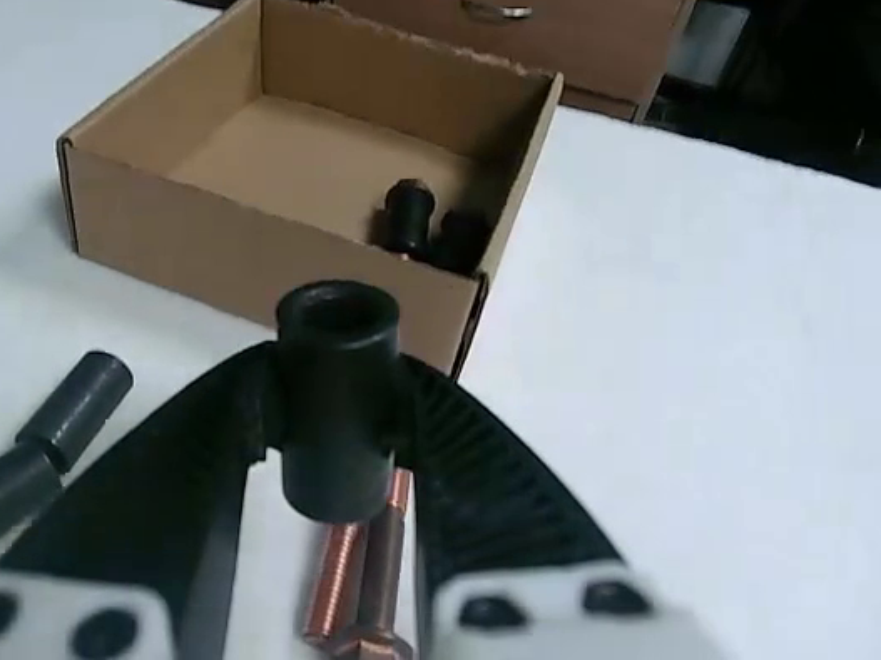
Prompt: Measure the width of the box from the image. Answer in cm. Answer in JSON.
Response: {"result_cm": 15.4}

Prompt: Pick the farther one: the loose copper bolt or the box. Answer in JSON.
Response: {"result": "box"}

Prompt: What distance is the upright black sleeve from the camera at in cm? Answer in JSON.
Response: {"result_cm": 11.6}

